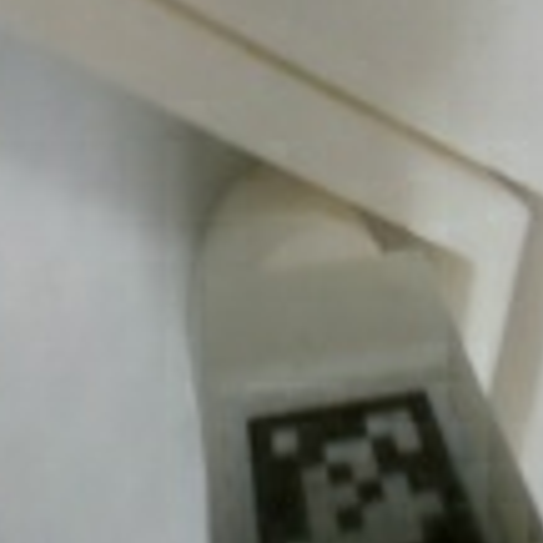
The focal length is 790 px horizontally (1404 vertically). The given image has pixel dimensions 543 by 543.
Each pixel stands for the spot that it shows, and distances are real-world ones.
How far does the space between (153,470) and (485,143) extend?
66mm

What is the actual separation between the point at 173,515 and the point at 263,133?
0.169ft

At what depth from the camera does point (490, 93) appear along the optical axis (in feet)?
0.364

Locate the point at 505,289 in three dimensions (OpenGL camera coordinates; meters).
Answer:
(0.036, -0.001, -0.119)

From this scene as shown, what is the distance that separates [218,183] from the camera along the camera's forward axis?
0.437 feet

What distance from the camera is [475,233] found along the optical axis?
0.116 metres

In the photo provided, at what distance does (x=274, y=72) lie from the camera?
0.348 ft

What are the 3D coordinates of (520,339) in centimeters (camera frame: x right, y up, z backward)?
(4.0, -0.6, -12.6)

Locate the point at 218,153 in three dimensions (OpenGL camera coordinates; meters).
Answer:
(-0.009, 0.011, -0.132)

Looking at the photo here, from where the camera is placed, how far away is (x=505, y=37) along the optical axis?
0.110m

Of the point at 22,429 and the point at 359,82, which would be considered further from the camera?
the point at 22,429

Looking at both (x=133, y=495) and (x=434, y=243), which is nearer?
(x=434, y=243)

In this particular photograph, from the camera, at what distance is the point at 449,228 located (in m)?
0.115

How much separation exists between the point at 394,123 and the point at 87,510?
0.067 meters

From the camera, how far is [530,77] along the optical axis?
0.367ft

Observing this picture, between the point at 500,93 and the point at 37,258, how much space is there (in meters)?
0.073

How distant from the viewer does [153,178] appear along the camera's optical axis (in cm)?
13.1

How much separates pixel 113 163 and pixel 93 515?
0.035 meters

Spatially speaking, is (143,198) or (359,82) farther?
(143,198)

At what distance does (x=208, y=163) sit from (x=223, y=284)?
31 mm

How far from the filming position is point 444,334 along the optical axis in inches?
3.58
